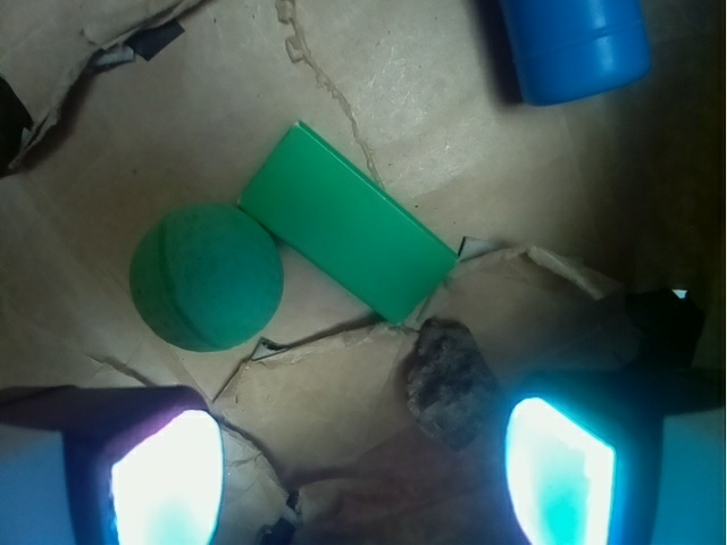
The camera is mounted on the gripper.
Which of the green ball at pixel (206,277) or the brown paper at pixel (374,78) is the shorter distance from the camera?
The green ball.
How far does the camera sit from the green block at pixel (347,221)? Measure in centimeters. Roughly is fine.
About 11 centimeters.
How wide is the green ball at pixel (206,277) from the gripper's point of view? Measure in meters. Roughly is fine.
About 0.04 meters.
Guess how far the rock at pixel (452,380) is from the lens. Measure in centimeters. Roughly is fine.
About 12 centimeters.
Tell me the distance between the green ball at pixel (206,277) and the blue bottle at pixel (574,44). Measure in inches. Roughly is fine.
About 4 inches.
